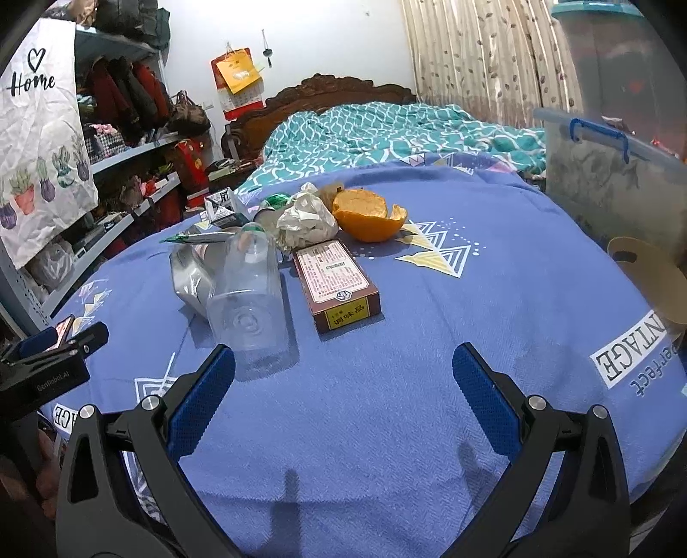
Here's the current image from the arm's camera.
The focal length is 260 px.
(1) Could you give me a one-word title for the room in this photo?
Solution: Bedroom
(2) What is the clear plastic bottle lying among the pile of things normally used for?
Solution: Holding drinks
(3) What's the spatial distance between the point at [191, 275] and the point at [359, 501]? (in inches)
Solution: 9.4 inches
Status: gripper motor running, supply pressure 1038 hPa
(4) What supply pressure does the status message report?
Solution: The reported supply pressure is 1038 hPa.
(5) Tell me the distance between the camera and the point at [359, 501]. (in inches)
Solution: 4.3 inches
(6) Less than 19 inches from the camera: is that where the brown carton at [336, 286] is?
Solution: yes
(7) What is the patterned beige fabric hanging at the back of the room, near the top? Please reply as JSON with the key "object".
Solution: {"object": "curtain"}
